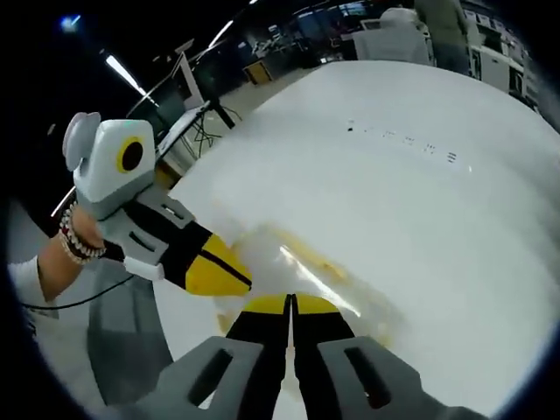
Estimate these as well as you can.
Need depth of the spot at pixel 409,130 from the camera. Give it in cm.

roughly 27.5 cm

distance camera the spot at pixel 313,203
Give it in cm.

roughly 28.2 cm

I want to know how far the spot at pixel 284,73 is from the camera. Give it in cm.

roughly 395.2 cm

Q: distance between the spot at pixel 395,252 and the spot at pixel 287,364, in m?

roughly 0.186 m

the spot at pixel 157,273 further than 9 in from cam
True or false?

false

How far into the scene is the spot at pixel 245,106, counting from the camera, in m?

roughly 3.665 m

